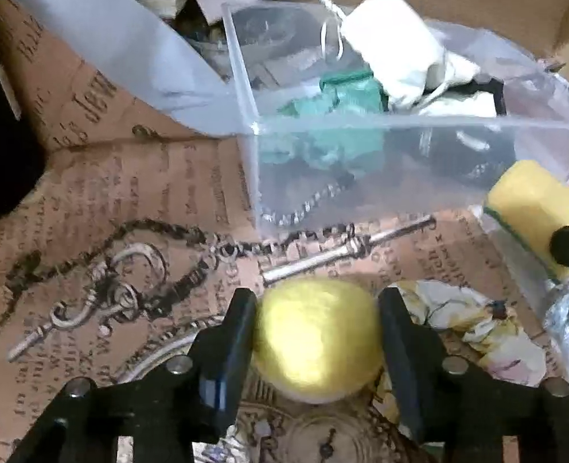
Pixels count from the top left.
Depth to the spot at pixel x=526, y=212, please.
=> 0.139 metres
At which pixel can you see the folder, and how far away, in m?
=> I can't find the folder in this picture.
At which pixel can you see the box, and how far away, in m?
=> x=254, y=124, 0.123 metres
